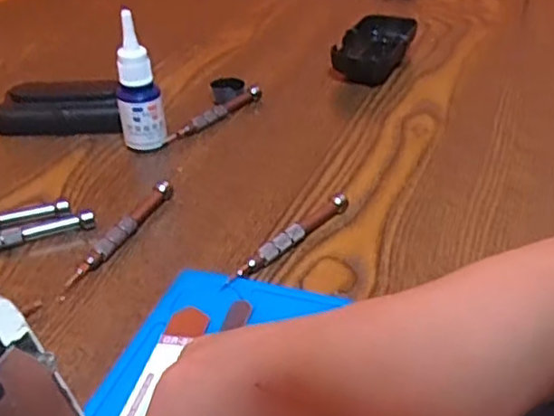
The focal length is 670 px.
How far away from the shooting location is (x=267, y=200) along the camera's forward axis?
424 mm

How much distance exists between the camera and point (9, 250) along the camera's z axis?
1.266 ft

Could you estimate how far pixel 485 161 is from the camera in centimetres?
45.9

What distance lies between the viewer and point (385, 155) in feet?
1.529

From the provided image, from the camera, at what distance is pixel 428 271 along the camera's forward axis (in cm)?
36.3

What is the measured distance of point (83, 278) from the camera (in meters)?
0.360

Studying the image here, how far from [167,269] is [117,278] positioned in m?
0.027

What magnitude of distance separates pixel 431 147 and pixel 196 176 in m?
0.167

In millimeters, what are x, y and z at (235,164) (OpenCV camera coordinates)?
(-29, -30, 466)

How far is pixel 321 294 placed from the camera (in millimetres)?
344

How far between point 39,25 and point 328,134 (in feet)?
1.245

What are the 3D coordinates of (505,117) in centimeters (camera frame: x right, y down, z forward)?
(17.7, -7.0, 51.5)

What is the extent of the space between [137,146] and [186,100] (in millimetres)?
95

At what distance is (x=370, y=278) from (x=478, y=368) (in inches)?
7.22

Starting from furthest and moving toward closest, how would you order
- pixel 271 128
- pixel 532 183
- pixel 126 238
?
pixel 271 128, pixel 532 183, pixel 126 238

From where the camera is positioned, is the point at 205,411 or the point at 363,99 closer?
the point at 205,411

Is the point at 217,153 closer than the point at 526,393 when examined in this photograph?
No

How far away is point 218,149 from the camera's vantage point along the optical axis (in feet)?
1.595

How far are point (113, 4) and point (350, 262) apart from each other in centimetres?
52.4

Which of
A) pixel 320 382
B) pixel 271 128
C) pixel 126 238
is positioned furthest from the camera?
pixel 271 128

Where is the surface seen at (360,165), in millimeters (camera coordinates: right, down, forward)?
(57, -29, 453)

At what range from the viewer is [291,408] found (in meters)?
0.170

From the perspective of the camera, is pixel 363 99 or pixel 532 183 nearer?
pixel 532 183
